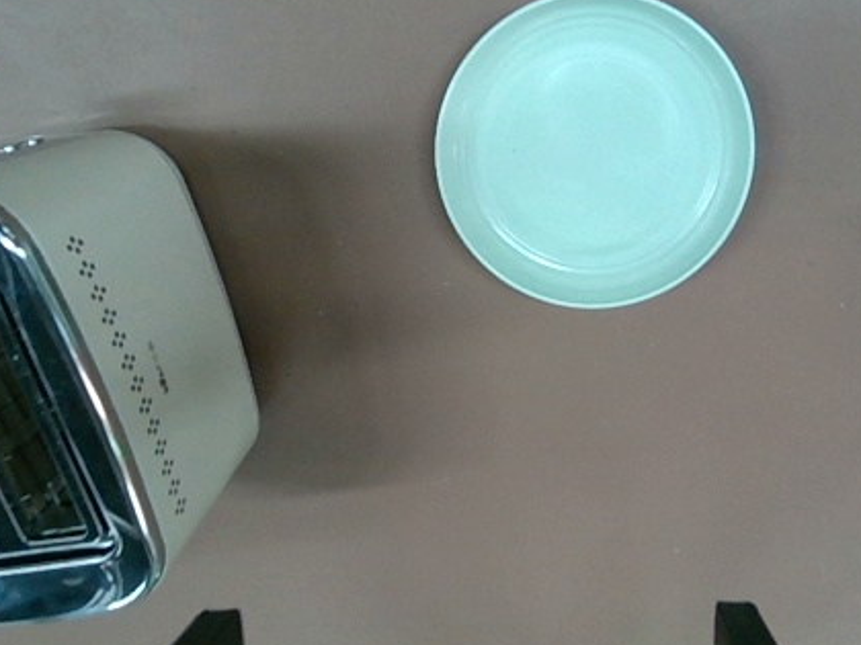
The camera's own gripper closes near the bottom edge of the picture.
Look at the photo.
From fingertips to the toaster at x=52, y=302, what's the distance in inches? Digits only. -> 12.3
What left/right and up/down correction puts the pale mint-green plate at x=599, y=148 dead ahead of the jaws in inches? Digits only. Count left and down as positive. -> (-2.0, -5.6)
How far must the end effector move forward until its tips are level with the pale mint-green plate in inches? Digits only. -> 14.2
